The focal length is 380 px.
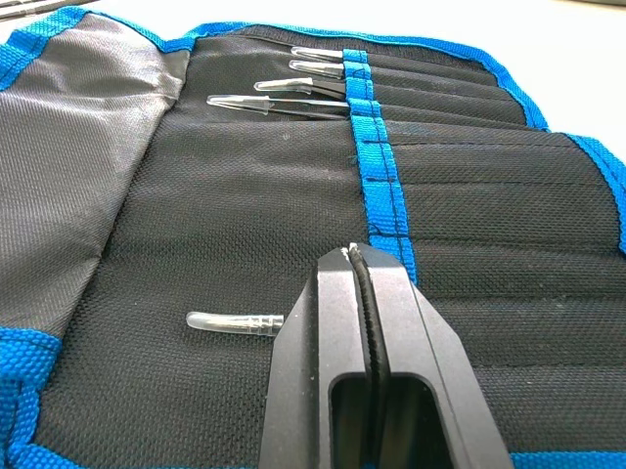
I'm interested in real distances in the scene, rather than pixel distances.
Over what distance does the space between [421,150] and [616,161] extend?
7.2 centimetres

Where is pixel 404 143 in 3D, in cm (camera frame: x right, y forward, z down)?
(3.6, 14.7, -3.4)

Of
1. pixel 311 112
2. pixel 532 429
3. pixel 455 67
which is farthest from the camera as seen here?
pixel 455 67

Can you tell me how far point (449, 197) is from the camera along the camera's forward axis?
13.0cm

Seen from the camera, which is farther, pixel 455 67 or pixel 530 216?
pixel 455 67

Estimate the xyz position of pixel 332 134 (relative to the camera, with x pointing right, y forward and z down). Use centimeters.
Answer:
(0.8, 15.3, -3.9)

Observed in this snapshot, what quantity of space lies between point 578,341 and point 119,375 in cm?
12.3

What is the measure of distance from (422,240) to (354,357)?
69 millimetres

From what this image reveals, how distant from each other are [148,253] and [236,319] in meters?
0.036

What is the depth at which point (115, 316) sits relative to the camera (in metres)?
0.103

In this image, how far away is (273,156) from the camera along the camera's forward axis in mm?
143

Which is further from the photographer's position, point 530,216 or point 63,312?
point 530,216

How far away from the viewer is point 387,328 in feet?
0.213

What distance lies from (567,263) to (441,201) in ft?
0.143

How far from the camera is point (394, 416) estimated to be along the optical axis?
0.061 meters

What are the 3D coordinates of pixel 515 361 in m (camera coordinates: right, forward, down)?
(0.055, 0.102, 0.034)

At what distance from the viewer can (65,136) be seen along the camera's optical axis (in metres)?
0.126

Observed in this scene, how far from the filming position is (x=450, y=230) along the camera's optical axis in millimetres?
124

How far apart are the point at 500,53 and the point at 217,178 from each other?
185 mm

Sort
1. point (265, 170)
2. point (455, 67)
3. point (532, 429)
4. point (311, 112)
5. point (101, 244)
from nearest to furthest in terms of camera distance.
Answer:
1. point (532, 429)
2. point (101, 244)
3. point (265, 170)
4. point (311, 112)
5. point (455, 67)

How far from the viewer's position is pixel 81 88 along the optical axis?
0.146 m

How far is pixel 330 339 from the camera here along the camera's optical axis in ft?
0.208

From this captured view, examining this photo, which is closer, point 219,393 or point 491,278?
point 219,393
